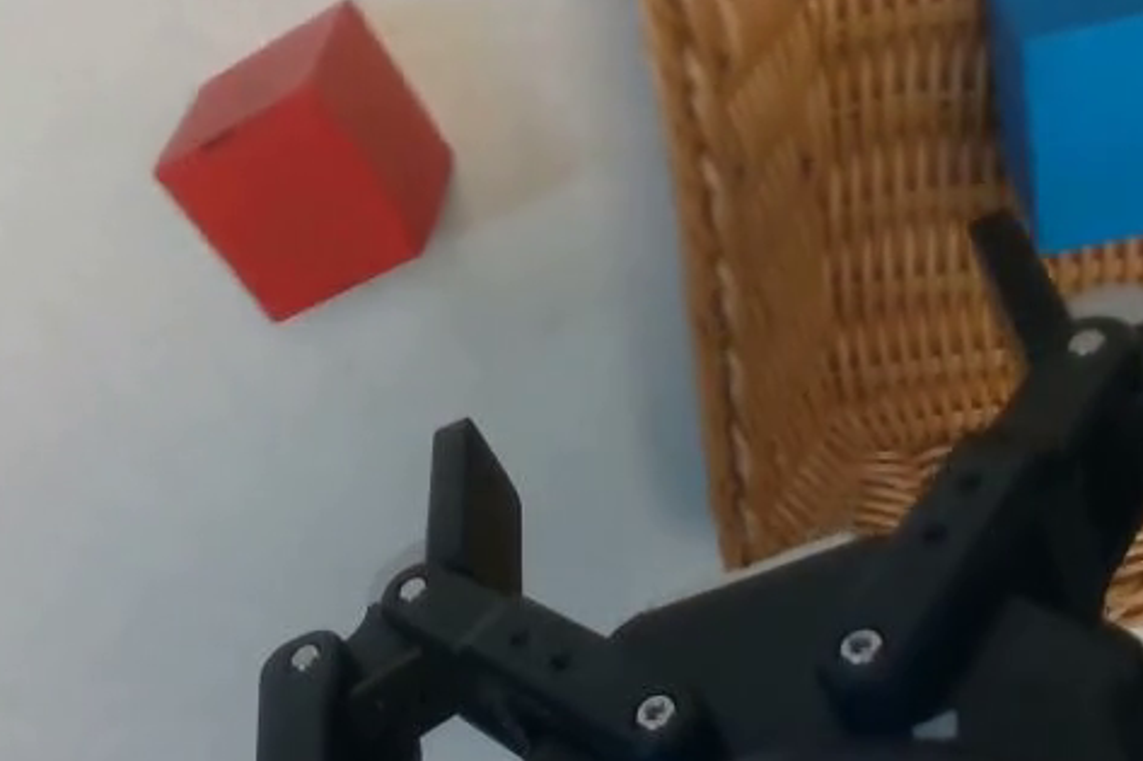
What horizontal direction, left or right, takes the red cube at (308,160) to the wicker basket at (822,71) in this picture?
right
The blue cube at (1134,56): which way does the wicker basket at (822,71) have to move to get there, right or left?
right
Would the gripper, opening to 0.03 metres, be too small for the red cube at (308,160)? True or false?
true
